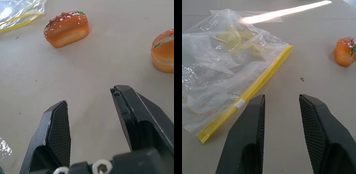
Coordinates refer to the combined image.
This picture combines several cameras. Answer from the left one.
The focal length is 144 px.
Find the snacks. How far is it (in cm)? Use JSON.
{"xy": [66, 29], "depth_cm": 21.9}
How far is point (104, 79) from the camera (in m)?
0.175
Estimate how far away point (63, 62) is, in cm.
21.9
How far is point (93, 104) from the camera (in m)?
0.158
